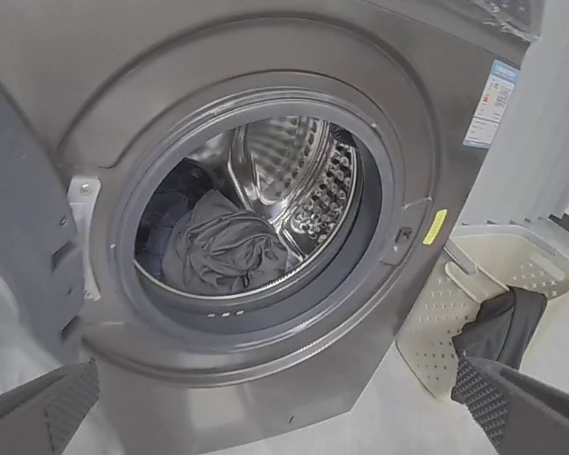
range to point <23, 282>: 8.3 inches
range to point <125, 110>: 10.5 inches
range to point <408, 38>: 12.7 inches
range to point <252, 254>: 22.1 inches
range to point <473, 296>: 29.1 inches
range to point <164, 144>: 11.5 inches
